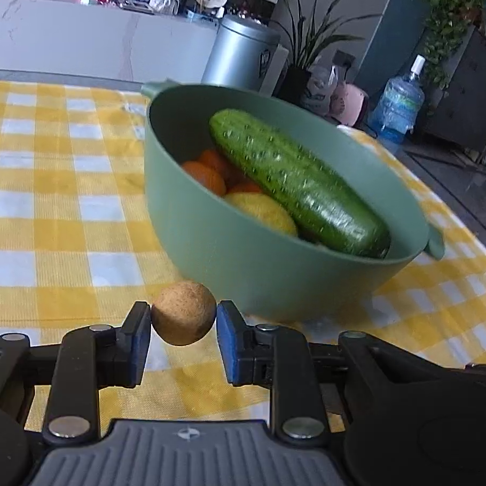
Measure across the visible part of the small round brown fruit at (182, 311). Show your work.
Physical size ≈ 2.4 cm
Edges: (166, 287), (200, 338)
Size in pixels = √((200 − 166)² + (338 − 287)²) = 61 px
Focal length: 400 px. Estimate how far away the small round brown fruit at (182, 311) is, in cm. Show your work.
Depth = focal length × physical size / size in pixels = 400 × 2.4 / 61 = 15.7 cm
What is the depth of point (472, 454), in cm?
4.4
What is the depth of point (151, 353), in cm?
19.5
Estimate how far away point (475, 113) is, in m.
2.51
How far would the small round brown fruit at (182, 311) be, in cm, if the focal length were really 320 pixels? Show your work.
Depth = focal length × physical size / size in pixels = 320 × 2.4 / 61 = 12.6 cm
